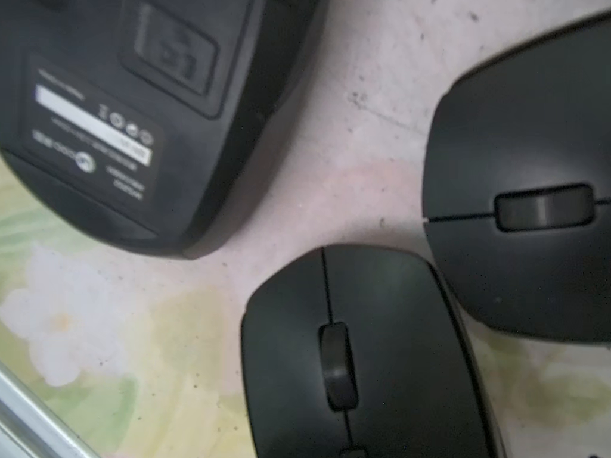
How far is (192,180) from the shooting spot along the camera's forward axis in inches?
3.59

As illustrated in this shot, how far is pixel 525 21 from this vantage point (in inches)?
3.19

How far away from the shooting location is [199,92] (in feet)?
0.27

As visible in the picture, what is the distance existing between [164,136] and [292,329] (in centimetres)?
4.5

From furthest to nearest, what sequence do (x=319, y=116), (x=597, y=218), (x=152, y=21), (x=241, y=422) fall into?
(x=241, y=422) → (x=319, y=116) → (x=152, y=21) → (x=597, y=218)

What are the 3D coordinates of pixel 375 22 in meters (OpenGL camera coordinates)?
(0.017, 0.044, -0.093)

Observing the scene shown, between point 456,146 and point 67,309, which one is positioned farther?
point 67,309

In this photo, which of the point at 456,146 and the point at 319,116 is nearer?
the point at 456,146

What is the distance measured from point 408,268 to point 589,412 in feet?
0.20

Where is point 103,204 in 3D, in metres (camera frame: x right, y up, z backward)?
(-0.042, 0.004, -0.101)

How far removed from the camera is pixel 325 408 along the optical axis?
0.284 ft

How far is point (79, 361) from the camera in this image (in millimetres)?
145

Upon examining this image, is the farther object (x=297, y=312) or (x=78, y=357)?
(x=78, y=357)

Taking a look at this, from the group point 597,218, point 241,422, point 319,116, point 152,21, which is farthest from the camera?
point 241,422

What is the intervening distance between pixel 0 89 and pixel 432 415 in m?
0.10

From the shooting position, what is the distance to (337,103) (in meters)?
0.10

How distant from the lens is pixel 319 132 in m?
0.10

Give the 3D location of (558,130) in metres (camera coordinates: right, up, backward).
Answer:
(0.043, 0.016, -0.062)

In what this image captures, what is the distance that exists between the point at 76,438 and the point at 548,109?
0.559 feet

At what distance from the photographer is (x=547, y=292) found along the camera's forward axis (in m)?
0.07

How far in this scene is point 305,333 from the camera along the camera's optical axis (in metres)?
0.09

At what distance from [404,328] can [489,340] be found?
3.0 centimetres
